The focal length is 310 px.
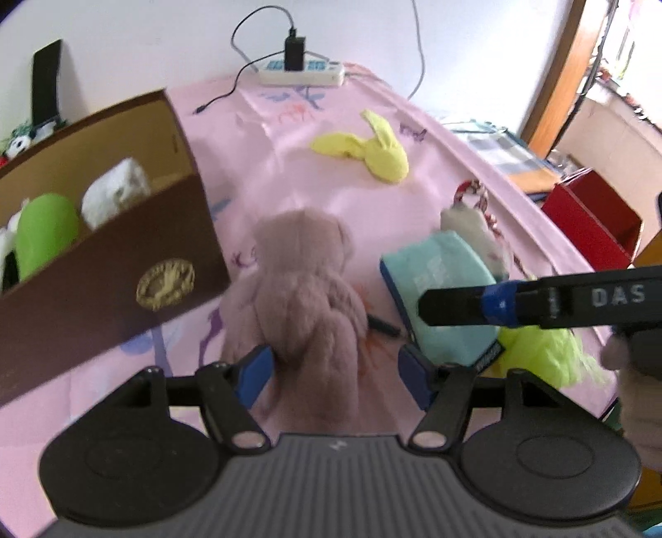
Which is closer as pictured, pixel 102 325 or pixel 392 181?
pixel 102 325

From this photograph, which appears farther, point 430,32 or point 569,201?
point 430,32

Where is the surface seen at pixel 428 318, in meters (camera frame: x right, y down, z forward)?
(0.043, 0.021, 0.146)

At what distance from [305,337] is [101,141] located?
11.78 inches

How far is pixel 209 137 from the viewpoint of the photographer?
14.64 inches

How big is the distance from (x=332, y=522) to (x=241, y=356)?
0.142m

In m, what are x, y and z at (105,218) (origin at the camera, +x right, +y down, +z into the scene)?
(-0.182, -0.043, 0.184)

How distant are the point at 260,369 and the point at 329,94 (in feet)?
1.735

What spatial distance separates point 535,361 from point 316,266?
0.532 ft

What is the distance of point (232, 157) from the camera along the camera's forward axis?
1.127 feet

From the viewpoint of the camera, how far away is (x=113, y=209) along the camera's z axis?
17.4 centimetres

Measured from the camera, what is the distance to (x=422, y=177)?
0.359 m

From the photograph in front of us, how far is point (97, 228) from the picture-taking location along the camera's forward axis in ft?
0.389

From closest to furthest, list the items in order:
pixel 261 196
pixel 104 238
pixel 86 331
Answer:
pixel 104 238
pixel 86 331
pixel 261 196

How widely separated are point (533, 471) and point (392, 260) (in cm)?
21.6

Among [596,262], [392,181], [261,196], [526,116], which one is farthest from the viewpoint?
[526,116]

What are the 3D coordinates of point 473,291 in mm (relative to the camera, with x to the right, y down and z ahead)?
(61, 8, 133)

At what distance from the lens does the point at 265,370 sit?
0.397 feet

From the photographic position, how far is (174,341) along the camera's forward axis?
0.202 meters

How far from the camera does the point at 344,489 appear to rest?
0.144ft

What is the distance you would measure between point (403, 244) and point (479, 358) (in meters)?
0.132

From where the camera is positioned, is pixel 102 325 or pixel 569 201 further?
pixel 569 201

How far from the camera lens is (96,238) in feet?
0.392
